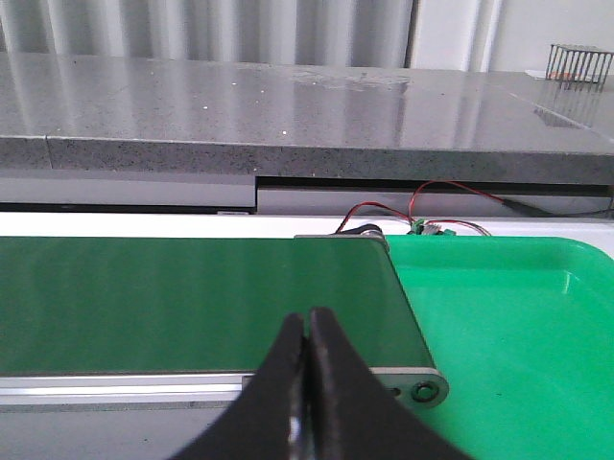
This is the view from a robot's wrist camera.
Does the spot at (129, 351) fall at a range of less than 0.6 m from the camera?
Yes.

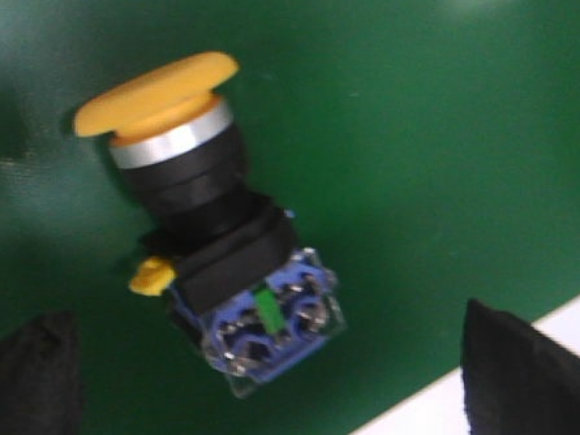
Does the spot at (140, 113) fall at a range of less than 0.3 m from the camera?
Yes.

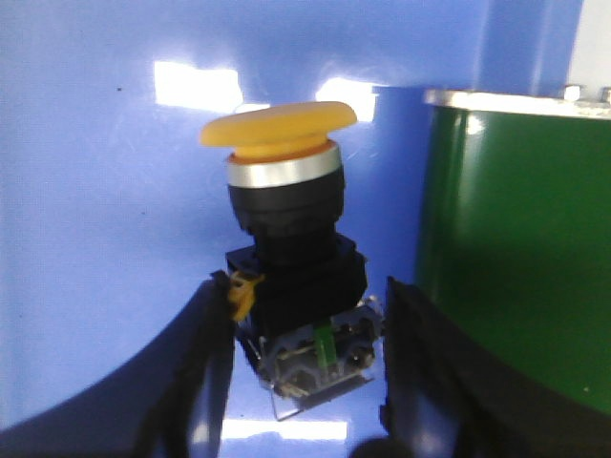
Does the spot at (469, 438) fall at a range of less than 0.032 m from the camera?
No.

